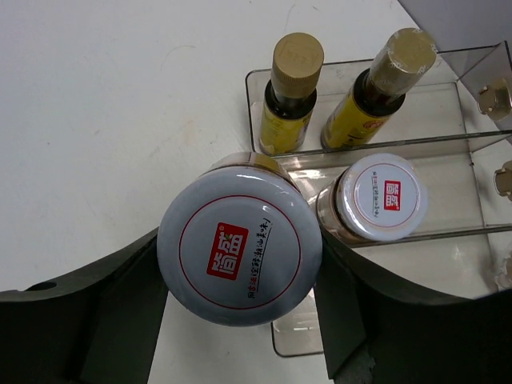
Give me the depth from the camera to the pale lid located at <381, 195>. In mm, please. 215 mm
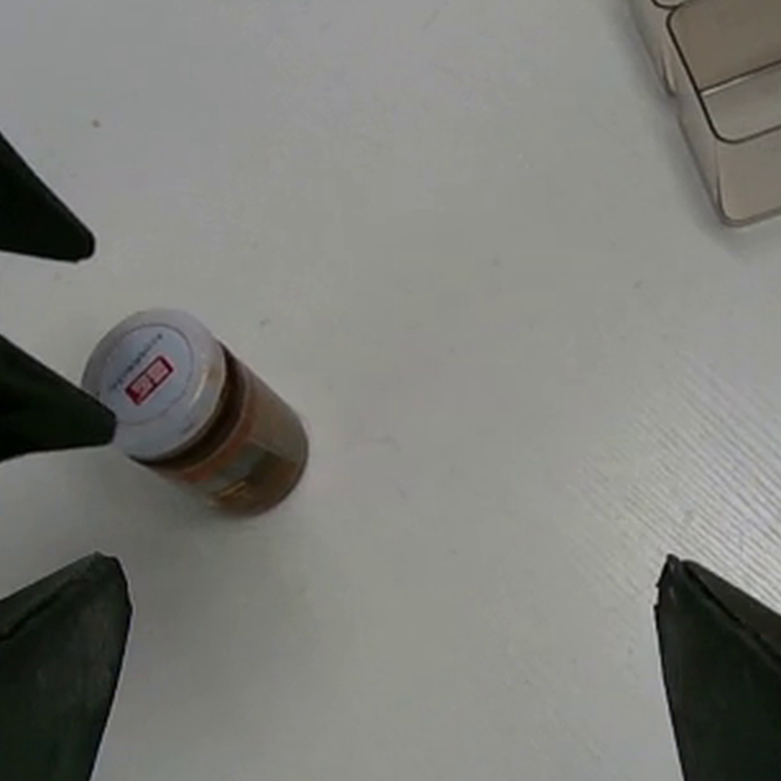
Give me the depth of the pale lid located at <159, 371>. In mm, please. 401 mm
